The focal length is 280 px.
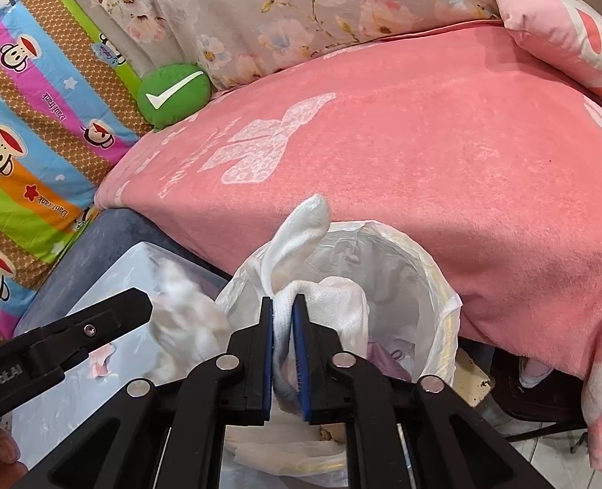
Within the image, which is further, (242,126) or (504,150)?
(242,126)

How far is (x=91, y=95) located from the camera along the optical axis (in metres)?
0.834

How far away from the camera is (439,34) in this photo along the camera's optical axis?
0.512m

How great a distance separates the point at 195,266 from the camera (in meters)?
0.607

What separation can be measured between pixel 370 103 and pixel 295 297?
397 millimetres

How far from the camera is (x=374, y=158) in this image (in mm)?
317

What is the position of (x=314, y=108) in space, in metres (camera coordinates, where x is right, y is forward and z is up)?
(0.027, 0.489, 0.251)

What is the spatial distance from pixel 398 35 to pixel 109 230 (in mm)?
1052

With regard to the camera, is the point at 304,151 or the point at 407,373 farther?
the point at 304,151

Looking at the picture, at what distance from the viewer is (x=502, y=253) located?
205 mm

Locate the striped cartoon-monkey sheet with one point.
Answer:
[2,136]

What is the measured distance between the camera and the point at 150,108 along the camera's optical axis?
1.038 meters

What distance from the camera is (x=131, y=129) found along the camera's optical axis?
1.043 metres

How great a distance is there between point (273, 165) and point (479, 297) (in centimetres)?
32.0

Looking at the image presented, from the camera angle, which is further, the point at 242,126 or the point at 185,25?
the point at 185,25

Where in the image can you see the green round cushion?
(174, 94)

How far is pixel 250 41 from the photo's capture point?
82.3 centimetres

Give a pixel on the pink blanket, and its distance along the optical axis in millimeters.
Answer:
(417, 168), 276 millimeters

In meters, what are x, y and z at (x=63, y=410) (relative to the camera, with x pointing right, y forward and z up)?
(-0.395, 0.294, -0.289)

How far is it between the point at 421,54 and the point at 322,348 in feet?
2.054
